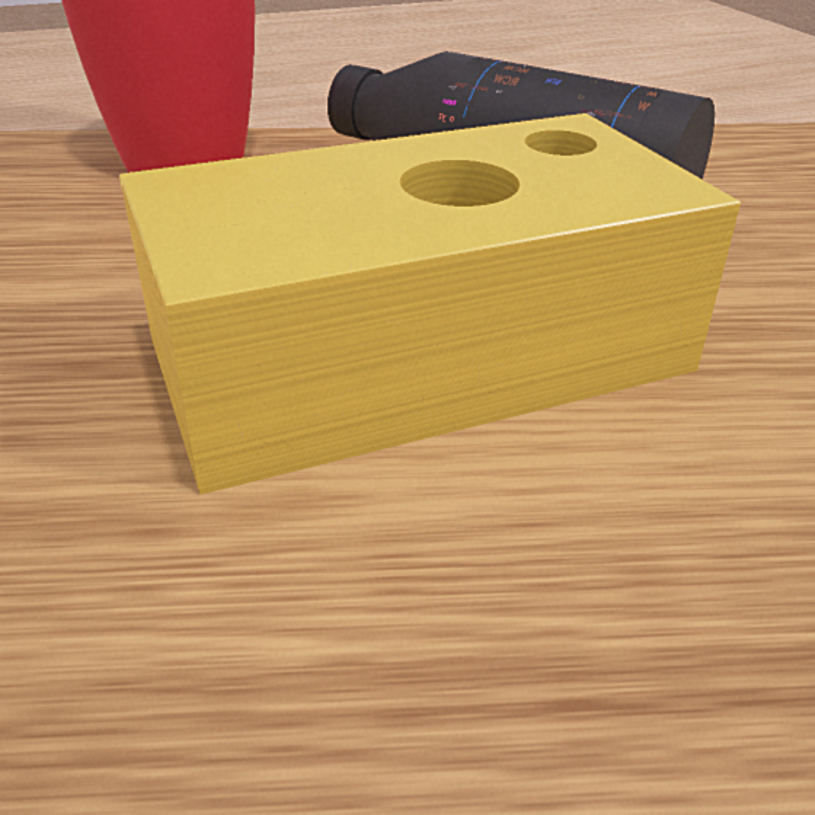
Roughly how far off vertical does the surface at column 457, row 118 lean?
25°
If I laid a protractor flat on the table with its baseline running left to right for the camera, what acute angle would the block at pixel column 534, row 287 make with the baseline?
22°
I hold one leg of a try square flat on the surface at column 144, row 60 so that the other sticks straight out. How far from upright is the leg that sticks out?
83°
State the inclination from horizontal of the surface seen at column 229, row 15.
85°
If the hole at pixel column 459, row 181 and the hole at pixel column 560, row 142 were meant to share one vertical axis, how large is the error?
46 mm
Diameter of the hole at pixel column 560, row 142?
22 mm
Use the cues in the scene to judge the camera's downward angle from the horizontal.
37°
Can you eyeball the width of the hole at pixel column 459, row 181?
33 mm
